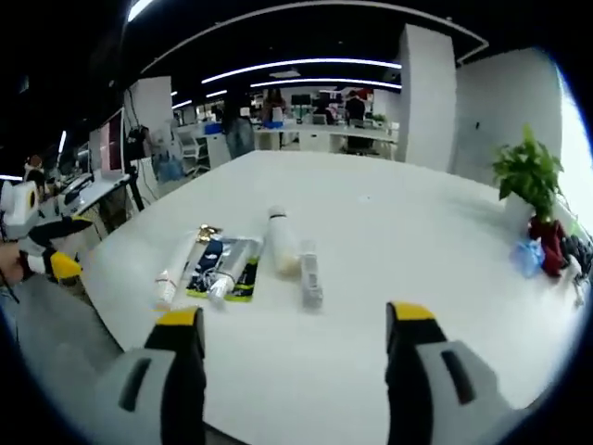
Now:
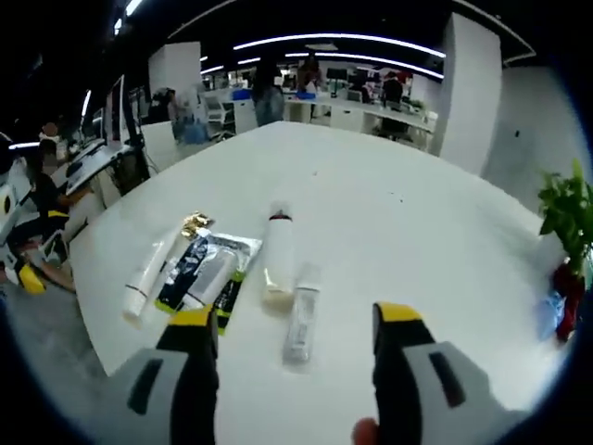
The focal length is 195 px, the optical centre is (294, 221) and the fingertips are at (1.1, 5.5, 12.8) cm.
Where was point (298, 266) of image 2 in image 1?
[299, 243]
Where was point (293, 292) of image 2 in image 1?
[299, 258]
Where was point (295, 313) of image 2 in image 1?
[303, 272]
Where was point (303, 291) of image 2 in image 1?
[306, 256]
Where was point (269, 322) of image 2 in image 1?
[285, 284]
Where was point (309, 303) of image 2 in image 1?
[312, 262]
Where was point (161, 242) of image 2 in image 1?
[182, 247]
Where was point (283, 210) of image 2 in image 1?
[279, 212]
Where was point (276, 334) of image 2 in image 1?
[293, 290]
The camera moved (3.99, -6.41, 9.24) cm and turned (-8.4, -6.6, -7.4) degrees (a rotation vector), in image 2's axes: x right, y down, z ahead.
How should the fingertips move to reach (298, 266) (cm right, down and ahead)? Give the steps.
In image 1: (299, 243)
Lens distortion: small
Without the rotation = (299, 243) rotated by (8.4, 6.6, 7.4) degrees = (320, 216)
Disparity in y = 216 − 266 = -50 px
Pixels from centre = 216 − 221 = -5 px
Depth = (focal length × move down − pixels from centre × move ahead) ÷ disparity = (195 × (-6.41) − (-5) × 9.24) ÷ (-50) = (-1249.95 − (-46.2)) ÷ (-50) = -1203.75 ÷ (-50) = 24.1 cm
Right of the camera ≈ 0.5 cm
Down from the camera ≈ 5.7 cm
Offset = (right, down, depth) − fingertips = (0.5, 5.7, 24.1) − (1.1, 5.5, 12.8) = (-0.6, 0.2, 11.3) cm
If I closed now, would that point be between the fingertips? no
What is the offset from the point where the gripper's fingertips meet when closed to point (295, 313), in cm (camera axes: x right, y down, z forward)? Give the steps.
In image 1: (303, 272)
Lens distortion: too large to triangulate
Estimated depth ≈ 18.8 cm
Right of the camera ≈ 0.0 cm
Down from the camera ≈ 9.7 cm
Offset = (right, down, depth) − fingertips = (0.0, 9.7, 18.8) − (1.1, 5.5, 12.8) = (-1.1, 4.2, 6.0) cm
If I closed now, would that point be between the fingertips? no
